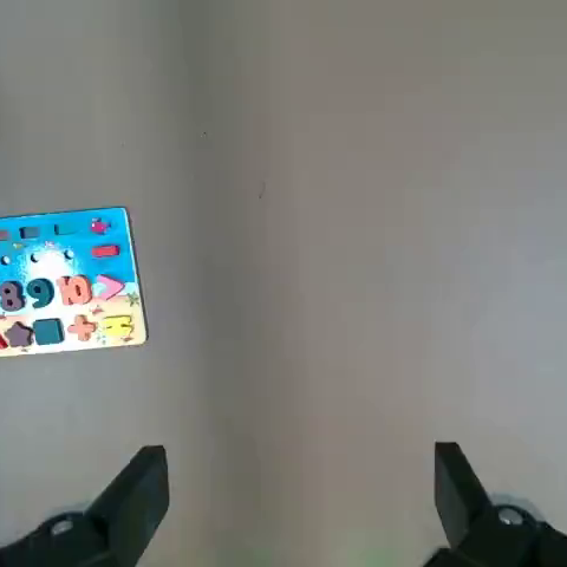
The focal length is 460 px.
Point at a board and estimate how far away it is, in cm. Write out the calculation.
Position in the image: (43, 282)
Edges: (37, 215), (49, 352)
Apparent size = √((49 - 37)² + (352 - 215)²) = 138 px
Physical size ≈ 17.9 cm
Depth = focal length · physical size / apparent size = 460 · 17.9 / 138 = 59.7 cm
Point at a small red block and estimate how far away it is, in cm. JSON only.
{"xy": [106, 251], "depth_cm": 58.2}
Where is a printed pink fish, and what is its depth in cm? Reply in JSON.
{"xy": [98, 227], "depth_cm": 57.7}
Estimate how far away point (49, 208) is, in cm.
57.8
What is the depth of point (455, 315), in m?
0.595
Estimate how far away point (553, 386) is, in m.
0.609
